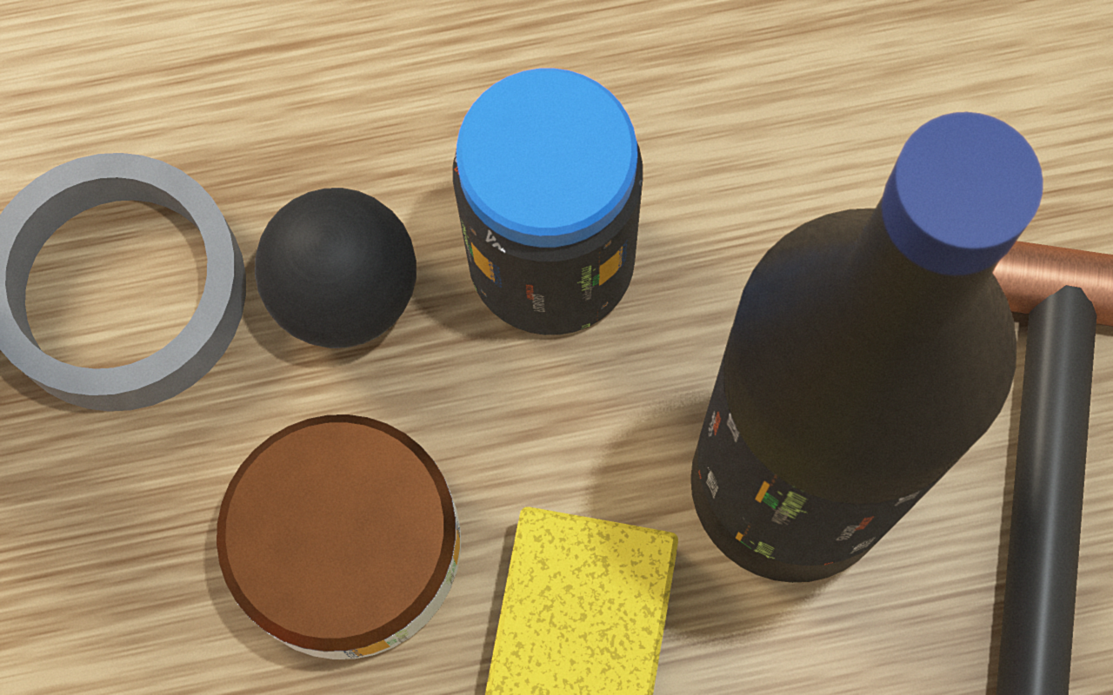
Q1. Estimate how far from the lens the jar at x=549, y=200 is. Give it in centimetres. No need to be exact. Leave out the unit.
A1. 55

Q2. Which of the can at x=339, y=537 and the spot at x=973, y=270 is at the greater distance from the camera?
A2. can at x=339, y=537

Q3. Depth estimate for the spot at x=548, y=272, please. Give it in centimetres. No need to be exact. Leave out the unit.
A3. 58

